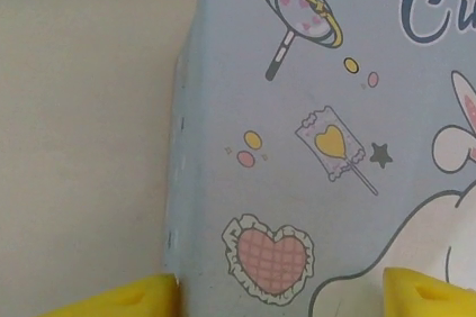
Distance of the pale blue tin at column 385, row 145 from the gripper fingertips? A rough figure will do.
about 41 mm
